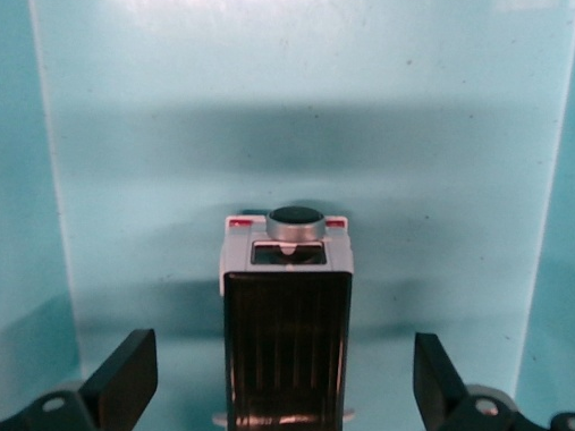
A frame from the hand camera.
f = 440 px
**how far from the turquoise bin at 453,79 are the gripper tips right now
A rough figure will do.**
12 centimeters.

**Which vertical way does the arm shift, in its camera's picture, to aim straight at the round silver knob at 290,225?**
Up.

**From the camera, how far is the round silver knob at 290,225? A rough figure will do.**
16 centimeters.

